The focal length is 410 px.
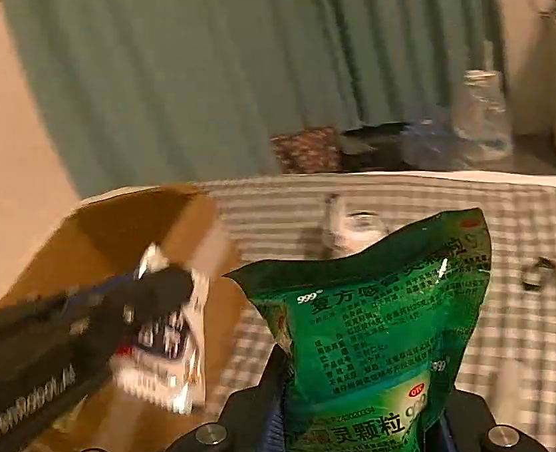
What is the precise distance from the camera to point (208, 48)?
4.240 feet

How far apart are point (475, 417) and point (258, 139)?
4.971 feet

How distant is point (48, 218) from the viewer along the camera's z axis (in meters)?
0.830

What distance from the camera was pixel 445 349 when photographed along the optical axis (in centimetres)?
7.8

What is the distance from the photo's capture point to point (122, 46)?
1.010 meters

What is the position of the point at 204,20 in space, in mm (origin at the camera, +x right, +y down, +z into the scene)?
(-275, -690, 1259)

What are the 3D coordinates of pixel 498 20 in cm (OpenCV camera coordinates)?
(95.9, -97.2, 151.4)

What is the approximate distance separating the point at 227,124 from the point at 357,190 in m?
0.955

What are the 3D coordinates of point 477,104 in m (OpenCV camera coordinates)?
(0.723, -0.467, 1.345)

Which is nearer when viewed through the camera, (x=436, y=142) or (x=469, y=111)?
(x=469, y=111)

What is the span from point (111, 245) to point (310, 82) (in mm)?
1658

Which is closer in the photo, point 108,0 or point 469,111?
point 108,0

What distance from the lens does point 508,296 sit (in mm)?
338

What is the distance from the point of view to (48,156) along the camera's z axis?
2.694 ft

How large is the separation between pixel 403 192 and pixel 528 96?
162.6cm

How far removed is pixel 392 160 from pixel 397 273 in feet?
5.757

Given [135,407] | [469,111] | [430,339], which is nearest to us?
[430,339]

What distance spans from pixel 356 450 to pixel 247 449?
29 millimetres

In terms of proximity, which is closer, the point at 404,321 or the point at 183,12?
the point at 404,321

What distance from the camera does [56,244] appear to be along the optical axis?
0.455m

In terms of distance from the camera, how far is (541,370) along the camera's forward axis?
266mm

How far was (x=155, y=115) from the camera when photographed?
3.721 ft

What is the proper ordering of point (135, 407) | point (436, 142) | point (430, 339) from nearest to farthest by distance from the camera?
1. point (430, 339)
2. point (135, 407)
3. point (436, 142)
